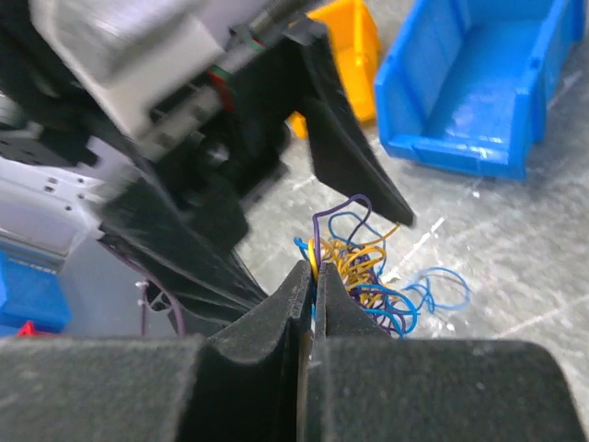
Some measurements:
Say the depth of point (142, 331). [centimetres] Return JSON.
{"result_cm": 60.2}
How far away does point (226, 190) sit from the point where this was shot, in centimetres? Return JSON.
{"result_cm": 21.2}
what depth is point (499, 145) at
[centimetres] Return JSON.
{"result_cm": 41.5}
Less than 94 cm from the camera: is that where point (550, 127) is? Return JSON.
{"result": true}
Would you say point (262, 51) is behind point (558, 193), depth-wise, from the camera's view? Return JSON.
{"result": false}
